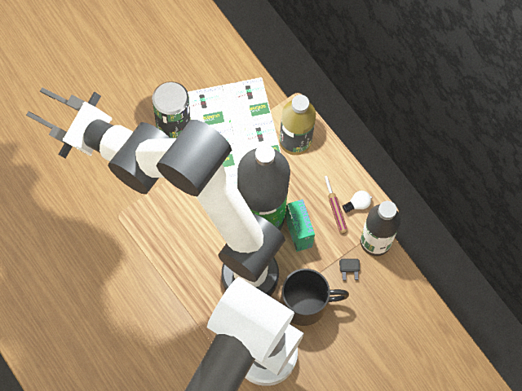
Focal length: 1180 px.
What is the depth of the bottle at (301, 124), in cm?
214.5
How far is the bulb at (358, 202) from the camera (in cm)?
215.5
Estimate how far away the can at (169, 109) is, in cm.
212.4
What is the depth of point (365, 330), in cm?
209.5
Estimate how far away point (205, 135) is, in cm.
171.7
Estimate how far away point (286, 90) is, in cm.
306.3
